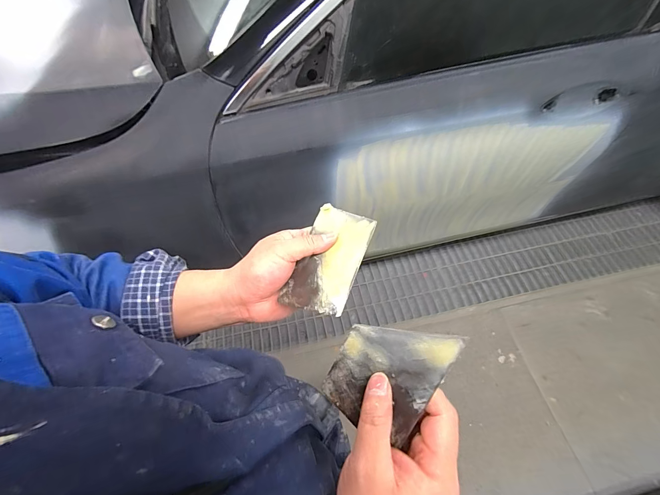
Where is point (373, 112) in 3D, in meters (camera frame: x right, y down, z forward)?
(0.099, -0.307, 0.723)

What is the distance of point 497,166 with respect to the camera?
0.880 m

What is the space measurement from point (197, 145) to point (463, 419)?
4.295 ft

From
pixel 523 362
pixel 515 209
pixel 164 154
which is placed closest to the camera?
pixel 164 154

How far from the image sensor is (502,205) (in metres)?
1.071

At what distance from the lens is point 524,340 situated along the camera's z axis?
1.341 metres

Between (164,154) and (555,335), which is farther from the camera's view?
(555,335)

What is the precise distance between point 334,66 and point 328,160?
19.7cm

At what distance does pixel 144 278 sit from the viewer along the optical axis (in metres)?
0.328

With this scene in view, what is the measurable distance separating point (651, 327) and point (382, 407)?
1.755 meters

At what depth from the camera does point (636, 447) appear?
1123 mm

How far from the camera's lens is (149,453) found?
0.508 ft

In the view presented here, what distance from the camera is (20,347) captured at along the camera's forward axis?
0.176 meters

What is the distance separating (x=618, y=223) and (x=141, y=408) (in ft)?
6.937

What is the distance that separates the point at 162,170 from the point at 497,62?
31.12 inches

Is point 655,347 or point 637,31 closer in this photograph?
point 637,31

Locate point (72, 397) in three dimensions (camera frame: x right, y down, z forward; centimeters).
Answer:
(-12.2, 7.1, 15.1)

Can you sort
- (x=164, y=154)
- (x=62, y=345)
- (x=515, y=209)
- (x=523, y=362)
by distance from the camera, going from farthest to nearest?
(x=523, y=362) → (x=515, y=209) → (x=164, y=154) → (x=62, y=345)

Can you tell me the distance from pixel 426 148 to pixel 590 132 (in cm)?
46.1

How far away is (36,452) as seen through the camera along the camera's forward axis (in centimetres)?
12.8

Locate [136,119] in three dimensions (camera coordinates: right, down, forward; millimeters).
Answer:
(-414, -273, 679)

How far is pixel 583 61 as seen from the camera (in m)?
0.726
